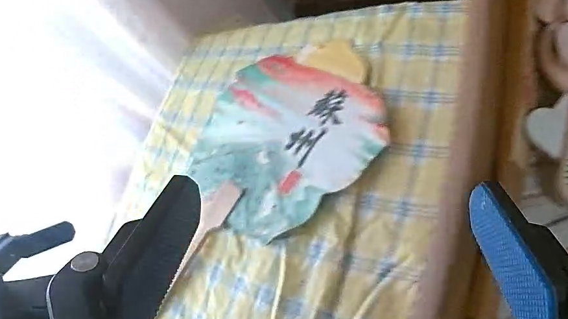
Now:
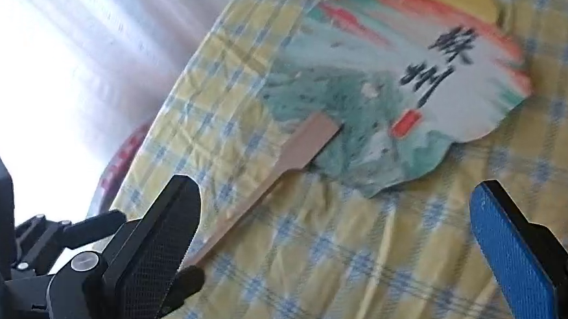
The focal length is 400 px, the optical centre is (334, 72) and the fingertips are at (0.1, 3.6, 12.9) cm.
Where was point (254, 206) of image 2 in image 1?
[192, 259]
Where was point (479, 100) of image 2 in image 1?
[345, 154]
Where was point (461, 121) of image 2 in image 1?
[330, 175]
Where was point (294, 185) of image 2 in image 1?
[217, 239]
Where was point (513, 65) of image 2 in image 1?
[375, 118]
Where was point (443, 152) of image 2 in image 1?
[317, 202]
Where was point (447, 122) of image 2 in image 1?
[320, 177]
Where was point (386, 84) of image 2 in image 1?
[275, 151]
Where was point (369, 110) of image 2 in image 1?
[263, 175]
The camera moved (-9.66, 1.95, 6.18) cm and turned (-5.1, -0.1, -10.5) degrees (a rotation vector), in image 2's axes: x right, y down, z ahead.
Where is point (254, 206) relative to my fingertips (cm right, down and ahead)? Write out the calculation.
Match in image 1: (192, 259)
Lens distortion: too large to triangulate
Depth by eye ≈ 26.6 cm
Right of the camera ≈ -5.6 cm
Down from the camera ≈ 9.4 cm
Offset = (right, down, depth) - fingertips = (-5.6, 9.4, 26.6) - (0.1, 3.6, 12.9) = (-5.7, 5.8, 13.7) cm
Would the fingertips close on that exact spot? no
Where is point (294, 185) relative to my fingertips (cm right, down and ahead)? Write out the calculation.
Match in image 1: (217, 239)
Lens distortion: too large to triangulate
Depth by eye ≈ 26.7 cm
Right of the camera ≈ -2.8 cm
Down from the camera ≈ 7.7 cm
Offset = (right, down, depth) - fingertips = (-2.8, 7.7, 26.7) - (0.1, 3.6, 12.9) = (-2.9, 4.1, 13.8) cm
Would the fingertips close on that exact spot? no
